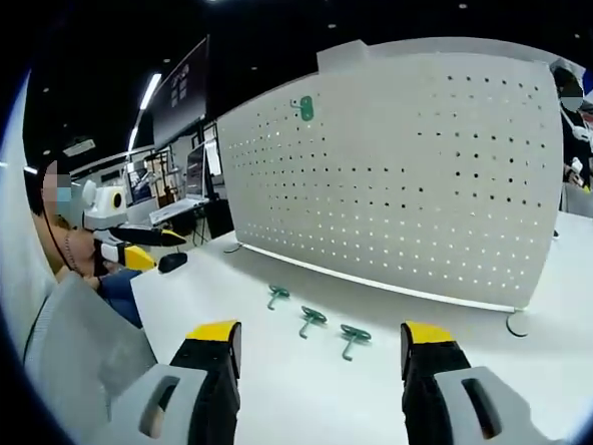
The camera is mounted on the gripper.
Estimate the camera's range to the spot at pixel (x=275, y=147).
1: 40.0 cm 2: 73.2 cm 3: 21.9 cm
1
Estimate the camera's range to the spot at pixel (x=366, y=151).
1: 16.5 cm 2: 28.6 cm
2
Estimate the camera's range to the spot at pixel (x=137, y=185).
1: 373.4 cm 2: 213.9 cm
1
Estimate the camera's range to the spot at pixel (x=302, y=155).
1: 5.5 cm 2: 10.4 cm 3: 36.5 cm 4: 19.5 cm
3
Estimate the camera's range to the spot at pixel (x=419, y=138).
1: 49.0 cm 2: 22.8 cm
2
Estimate the camera's range to the spot at pixel (x=186, y=277).
1: 47.5 cm 2: 26.3 cm
1
what is distance of the spot at pixel (x=136, y=215) to the camera
1: 318.2 cm 2: 176.3 cm
1
